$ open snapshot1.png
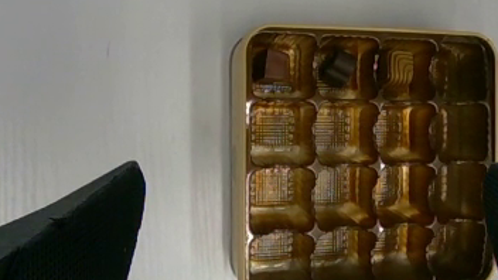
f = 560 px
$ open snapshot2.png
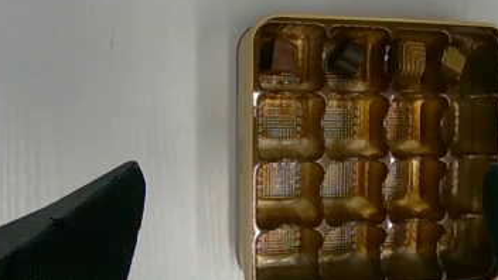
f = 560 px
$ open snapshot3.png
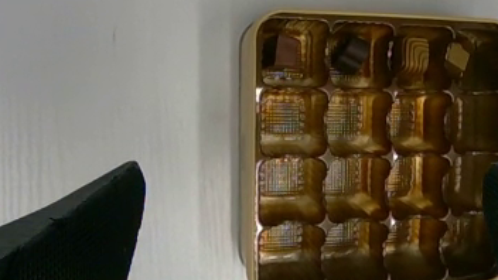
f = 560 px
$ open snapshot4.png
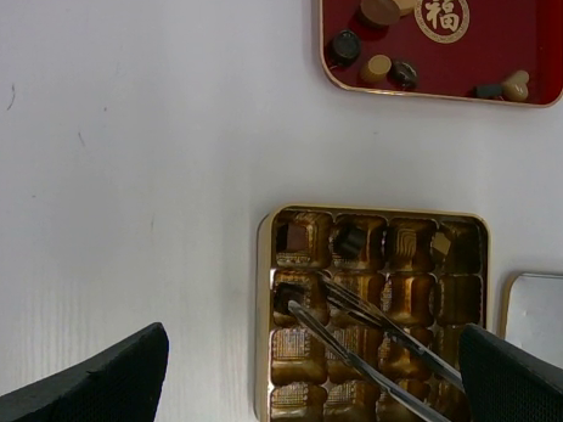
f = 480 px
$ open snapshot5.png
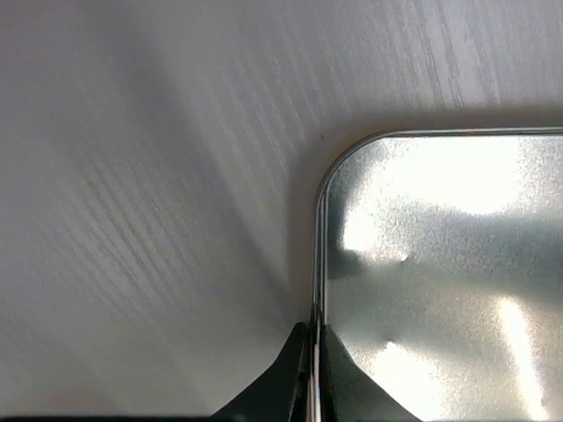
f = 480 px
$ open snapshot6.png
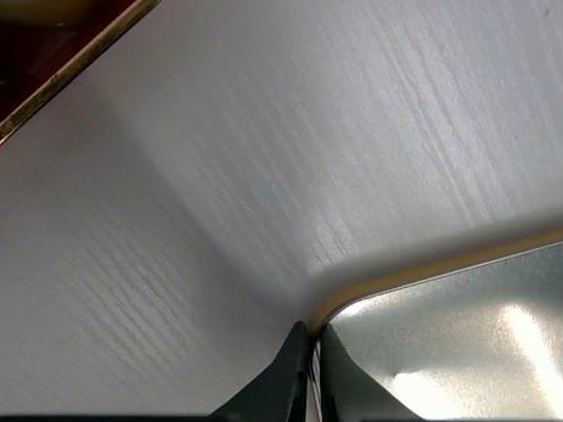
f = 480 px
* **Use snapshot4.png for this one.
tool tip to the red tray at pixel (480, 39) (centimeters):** 40.4
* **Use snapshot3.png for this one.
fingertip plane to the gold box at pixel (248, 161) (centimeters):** 11.5
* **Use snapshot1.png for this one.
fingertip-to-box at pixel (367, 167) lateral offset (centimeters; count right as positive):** 3.5
